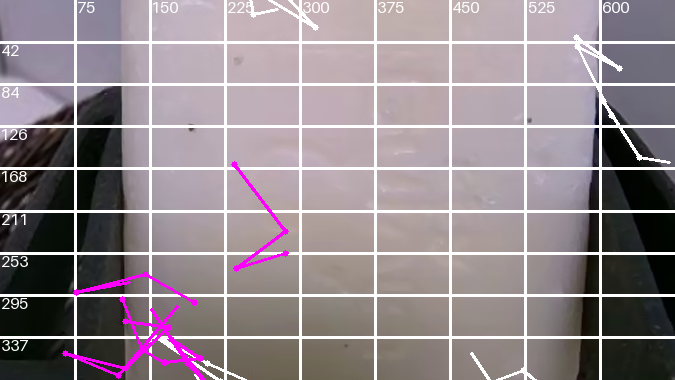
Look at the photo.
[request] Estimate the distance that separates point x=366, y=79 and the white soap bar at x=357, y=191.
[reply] ~1.4 centimeters
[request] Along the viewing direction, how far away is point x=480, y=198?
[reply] ~10.8 centimeters
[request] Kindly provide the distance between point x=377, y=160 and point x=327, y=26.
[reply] ~1.8 centimeters
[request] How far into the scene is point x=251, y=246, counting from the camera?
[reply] ~10.6 centimeters
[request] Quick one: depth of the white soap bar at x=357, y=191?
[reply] ~10.6 centimeters
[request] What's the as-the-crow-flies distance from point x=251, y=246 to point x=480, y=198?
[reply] ~3.1 centimeters
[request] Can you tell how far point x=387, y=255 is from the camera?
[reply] ~10.8 centimeters
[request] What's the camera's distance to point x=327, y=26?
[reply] ~10.2 centimeters
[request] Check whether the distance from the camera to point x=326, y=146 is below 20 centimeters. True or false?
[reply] True
